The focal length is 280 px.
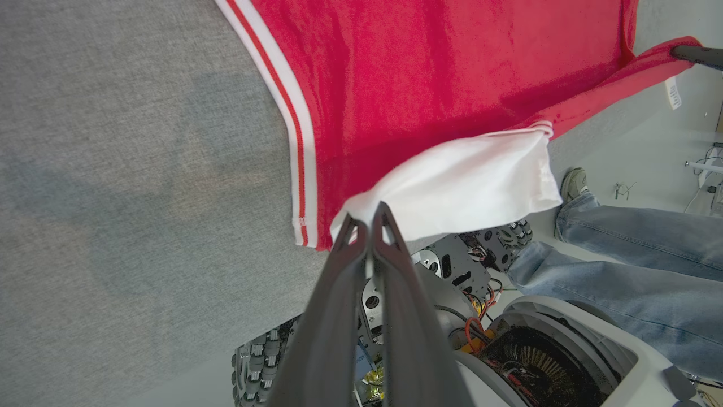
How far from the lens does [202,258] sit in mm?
168

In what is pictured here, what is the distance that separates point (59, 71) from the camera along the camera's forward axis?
113 millimetres

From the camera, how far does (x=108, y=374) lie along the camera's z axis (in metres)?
0.165

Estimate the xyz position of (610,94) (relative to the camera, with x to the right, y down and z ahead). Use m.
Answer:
(0.244, -0.098, 0.259)

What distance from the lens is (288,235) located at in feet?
0.625

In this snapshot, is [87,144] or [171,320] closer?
[87,144]

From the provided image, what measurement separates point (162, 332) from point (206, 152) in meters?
0.122

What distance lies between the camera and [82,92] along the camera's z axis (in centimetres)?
11.9

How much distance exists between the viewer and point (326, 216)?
0.633ft

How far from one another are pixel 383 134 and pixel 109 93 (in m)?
0.150

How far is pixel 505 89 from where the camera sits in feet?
0.766

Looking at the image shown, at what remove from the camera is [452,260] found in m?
0.584

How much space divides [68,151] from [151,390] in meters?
0.168

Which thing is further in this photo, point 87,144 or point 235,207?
point 235,207

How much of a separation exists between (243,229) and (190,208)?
3.3 cm

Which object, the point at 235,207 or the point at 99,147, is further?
the point at 235,207

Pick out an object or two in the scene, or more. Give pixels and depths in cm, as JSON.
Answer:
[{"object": "pale shoe", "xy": [574, 182], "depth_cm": 89.1}]

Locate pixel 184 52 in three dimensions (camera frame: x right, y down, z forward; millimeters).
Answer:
(-87, -70, 132)
